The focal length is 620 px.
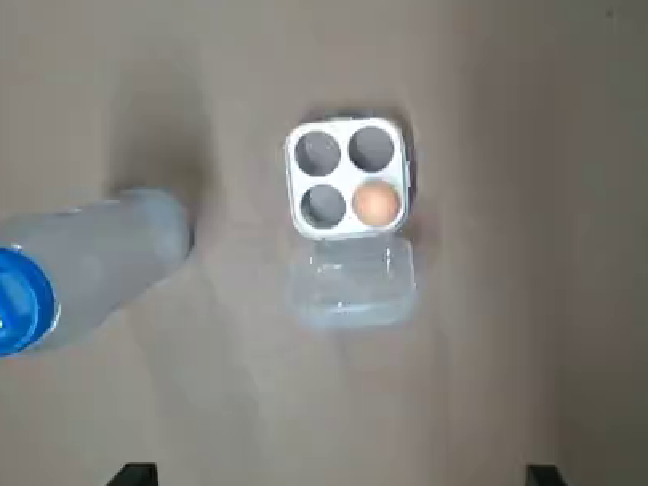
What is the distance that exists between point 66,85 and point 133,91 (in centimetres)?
6.1

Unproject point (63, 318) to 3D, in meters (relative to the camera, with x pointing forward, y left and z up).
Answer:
(0.392, 0.159, -0.047)

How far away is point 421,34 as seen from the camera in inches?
21.55

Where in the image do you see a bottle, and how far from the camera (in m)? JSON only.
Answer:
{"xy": [39, 282], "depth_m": 0.377}

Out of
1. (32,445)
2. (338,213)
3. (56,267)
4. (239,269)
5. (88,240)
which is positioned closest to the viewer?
(56,267)

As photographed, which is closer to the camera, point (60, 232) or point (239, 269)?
point (60, 232)

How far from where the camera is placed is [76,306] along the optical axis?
401 millimetres

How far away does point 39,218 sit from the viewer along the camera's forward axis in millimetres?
430

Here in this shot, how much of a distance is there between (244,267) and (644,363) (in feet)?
1.317

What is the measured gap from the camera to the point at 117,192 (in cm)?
59.8

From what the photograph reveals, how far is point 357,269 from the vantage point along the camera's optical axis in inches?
20.52

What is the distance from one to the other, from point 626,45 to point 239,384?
0.480 meters

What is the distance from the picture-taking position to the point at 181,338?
61.9 cm

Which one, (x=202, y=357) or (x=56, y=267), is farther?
(x=202, y=357)

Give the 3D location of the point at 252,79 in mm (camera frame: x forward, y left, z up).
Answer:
(569, 63, 146)

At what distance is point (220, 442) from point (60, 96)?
1.192ft

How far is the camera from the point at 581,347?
582 mm

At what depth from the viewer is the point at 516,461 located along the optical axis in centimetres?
61.0
